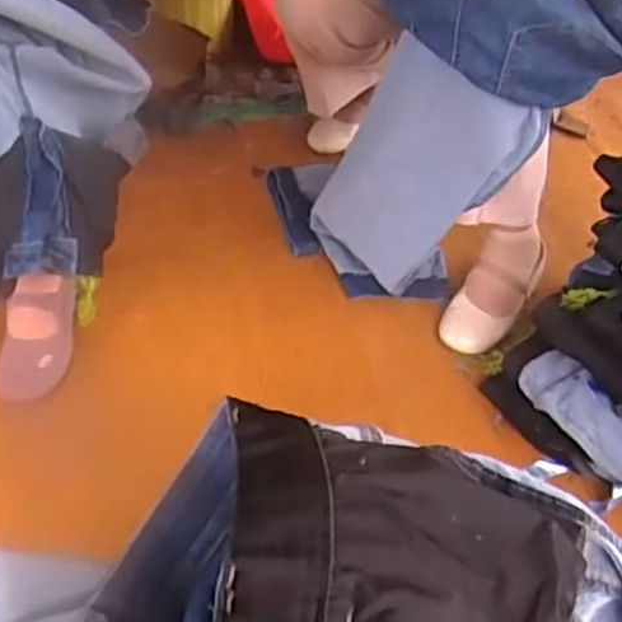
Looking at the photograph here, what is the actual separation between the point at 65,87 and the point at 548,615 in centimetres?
75.4

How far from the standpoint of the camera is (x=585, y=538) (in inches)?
16.11

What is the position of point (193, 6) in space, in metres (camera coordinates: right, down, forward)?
(-0.218, -0.567, 1.421)

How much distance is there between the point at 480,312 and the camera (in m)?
1.118

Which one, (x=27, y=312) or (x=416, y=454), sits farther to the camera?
(x=27, y=312)

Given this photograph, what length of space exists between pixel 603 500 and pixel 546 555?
0.651m

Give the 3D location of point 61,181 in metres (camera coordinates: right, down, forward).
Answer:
(-0.281, -0.148, 0.885)

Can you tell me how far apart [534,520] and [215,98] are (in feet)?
3.953

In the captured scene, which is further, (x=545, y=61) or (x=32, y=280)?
(x=32, y=280)

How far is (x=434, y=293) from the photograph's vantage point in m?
1.171

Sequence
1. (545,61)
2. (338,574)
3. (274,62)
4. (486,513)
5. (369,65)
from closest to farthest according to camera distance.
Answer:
1. (338,574)
2. (486,513)
3. (545,61)
4. (369,65)
5. (274,62)

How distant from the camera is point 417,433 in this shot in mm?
1022

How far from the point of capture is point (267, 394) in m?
1.074

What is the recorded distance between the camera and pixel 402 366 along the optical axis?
3.561ft

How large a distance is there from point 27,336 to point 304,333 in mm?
372

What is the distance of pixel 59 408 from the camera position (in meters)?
1.036

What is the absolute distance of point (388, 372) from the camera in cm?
108.2

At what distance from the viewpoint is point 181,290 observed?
1164 mm

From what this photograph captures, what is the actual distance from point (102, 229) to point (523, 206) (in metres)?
0.559

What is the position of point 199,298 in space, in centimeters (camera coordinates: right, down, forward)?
(-16.5, -2.0, 116.1)

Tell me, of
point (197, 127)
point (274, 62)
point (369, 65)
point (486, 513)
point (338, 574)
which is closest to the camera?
point (338, 574)

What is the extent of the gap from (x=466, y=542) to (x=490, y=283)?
78.8 centimetres

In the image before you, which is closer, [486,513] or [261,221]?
[486,513]
